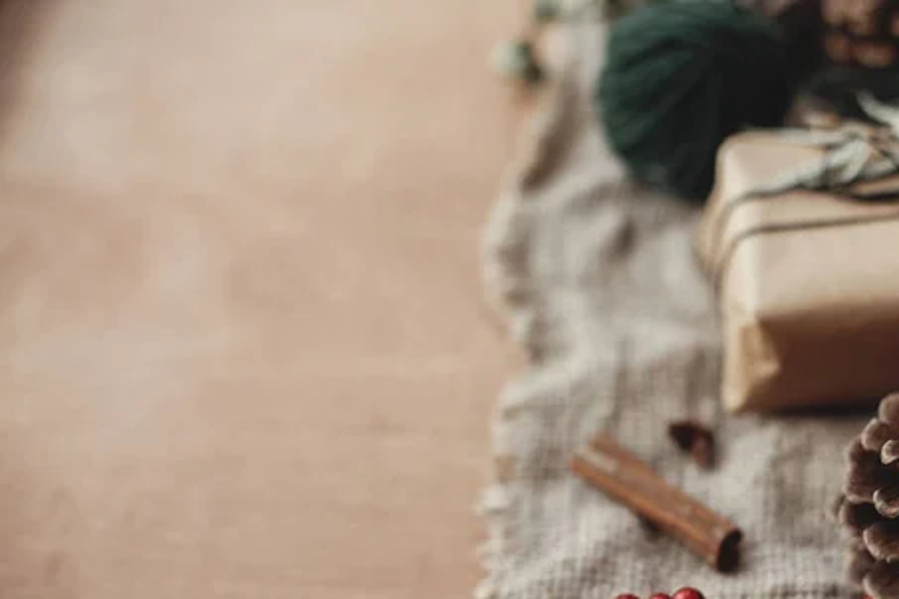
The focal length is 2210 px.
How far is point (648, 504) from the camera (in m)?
0.60
